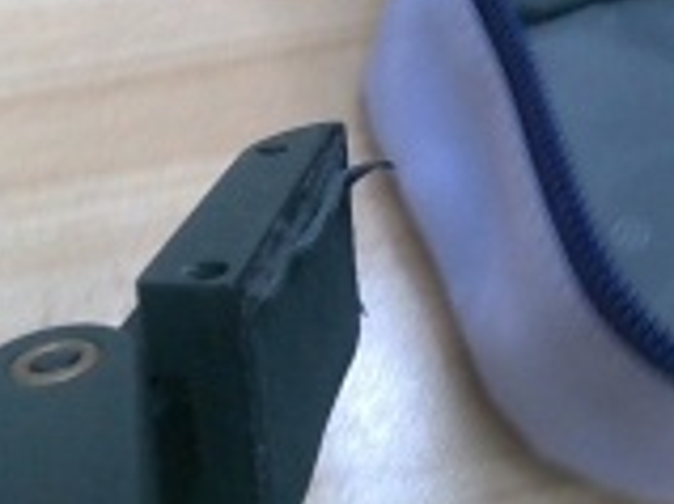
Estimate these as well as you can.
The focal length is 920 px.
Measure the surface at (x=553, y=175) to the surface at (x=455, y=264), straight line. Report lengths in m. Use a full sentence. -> Measured in 3D, the distance from the surface at (x=553, y=175) to the surface at (x=455, y=264) is 0.031 metres.
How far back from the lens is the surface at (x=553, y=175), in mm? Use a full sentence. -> From the lens, the surface at (x=553, y=175) is about 112 millimetres away.
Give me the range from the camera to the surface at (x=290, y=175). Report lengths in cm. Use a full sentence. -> Measured from the camera, the surface at (x=290, y=175) is 9.6 centimetres away.
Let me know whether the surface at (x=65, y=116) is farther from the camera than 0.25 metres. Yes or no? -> No.
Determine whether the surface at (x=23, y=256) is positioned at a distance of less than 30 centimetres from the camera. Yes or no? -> Yes.
